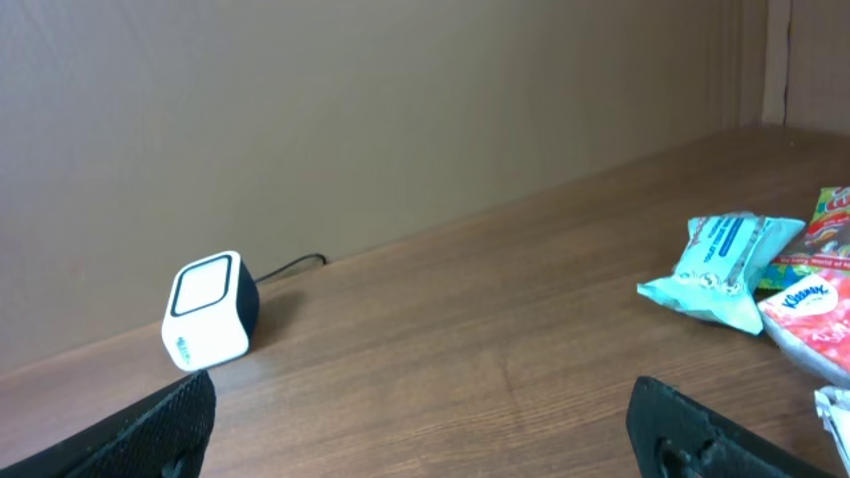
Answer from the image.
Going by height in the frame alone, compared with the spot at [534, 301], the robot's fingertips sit lower.
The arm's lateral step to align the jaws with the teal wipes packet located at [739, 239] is 24cm to the right.
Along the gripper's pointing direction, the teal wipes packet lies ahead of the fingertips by 23cm.
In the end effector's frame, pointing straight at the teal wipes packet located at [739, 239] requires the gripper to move down.
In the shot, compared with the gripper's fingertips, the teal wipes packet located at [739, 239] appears higher.
